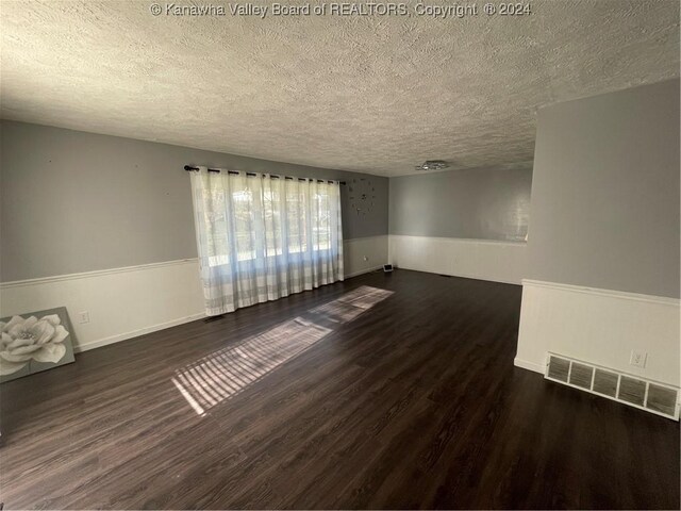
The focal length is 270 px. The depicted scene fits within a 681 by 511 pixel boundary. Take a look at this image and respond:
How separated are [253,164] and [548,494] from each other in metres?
4.39

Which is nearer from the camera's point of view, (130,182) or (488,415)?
(488,415)

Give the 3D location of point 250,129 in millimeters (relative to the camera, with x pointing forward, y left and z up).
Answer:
(2709, 901, 1264)

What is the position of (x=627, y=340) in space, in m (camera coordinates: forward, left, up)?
(2.04, -2.16, -0.64)

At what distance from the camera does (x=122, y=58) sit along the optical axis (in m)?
1.48

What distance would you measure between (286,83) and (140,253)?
267 cm

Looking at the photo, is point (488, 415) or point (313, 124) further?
point (313, 124)

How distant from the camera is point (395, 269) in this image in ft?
22.1

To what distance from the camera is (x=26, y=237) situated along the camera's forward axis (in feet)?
8.18

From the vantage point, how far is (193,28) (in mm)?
1255

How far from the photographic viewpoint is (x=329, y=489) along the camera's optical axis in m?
1.41

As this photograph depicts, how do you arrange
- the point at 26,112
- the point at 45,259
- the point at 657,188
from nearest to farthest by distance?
the point at 657,188
the point at 26,112
the point at 45,259

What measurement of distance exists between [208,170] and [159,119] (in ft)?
3.63

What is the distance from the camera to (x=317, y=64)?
156 centimetres

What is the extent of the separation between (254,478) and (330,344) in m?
1.54

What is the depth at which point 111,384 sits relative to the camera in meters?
2.31

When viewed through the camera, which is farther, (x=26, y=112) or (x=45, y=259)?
(x=45, y=259)

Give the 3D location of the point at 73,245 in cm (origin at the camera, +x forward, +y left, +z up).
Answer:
(274, 271, 10)

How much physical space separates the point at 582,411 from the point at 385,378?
1410 millimetres

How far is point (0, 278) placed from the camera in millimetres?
2410

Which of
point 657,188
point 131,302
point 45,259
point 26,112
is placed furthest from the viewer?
point 131,302

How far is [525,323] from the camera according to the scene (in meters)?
2.46

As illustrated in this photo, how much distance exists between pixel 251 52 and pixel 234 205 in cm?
265
